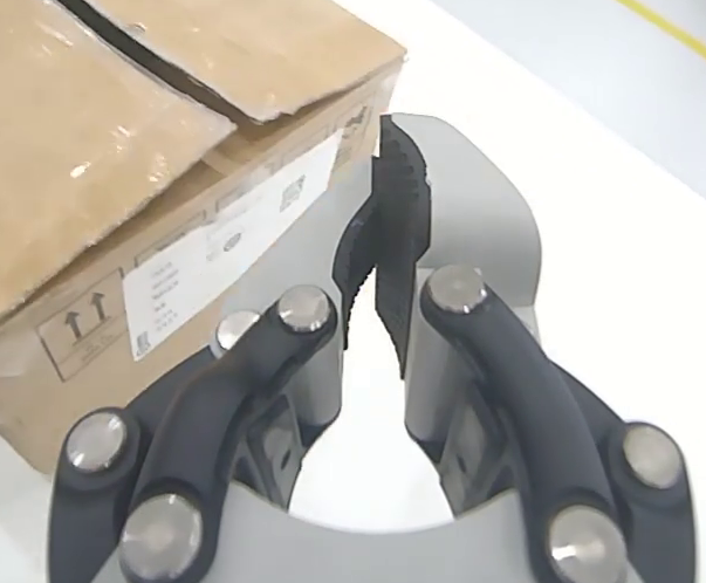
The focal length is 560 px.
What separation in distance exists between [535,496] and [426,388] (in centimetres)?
2.9

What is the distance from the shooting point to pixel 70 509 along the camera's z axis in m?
0.071

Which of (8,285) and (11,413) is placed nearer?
(8,285)

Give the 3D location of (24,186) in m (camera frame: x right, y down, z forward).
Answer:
(-0.120, -0.037, 0.202)

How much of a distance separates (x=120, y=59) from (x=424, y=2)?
0.465 meters

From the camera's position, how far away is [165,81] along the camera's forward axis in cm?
24.4

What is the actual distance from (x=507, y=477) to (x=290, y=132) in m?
0.202

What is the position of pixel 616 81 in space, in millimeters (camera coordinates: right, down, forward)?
(841, -660, 1681)

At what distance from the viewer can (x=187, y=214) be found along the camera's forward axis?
0.228 metres

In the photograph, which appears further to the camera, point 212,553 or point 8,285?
point 8,285

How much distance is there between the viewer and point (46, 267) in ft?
0.628

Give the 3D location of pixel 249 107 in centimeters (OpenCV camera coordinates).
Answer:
(-4.7, -7.7, 23.3)

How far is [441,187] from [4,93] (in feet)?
0.668

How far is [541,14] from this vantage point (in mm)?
1783

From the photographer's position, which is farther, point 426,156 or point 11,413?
point 11,413

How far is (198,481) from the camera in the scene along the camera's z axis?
0.068 metres

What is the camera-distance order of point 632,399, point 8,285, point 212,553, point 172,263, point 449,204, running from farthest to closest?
point 632,399, point 172,263, point 8,285, point 449,204, point 212,553

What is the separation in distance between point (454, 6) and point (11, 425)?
1810 mm

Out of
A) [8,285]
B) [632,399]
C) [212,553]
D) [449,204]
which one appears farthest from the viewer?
[632,399]

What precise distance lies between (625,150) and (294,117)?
41.4cm

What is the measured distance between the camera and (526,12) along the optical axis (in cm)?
177.0

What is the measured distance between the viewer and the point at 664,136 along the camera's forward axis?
5.235 feet

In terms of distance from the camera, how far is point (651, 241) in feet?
1.569
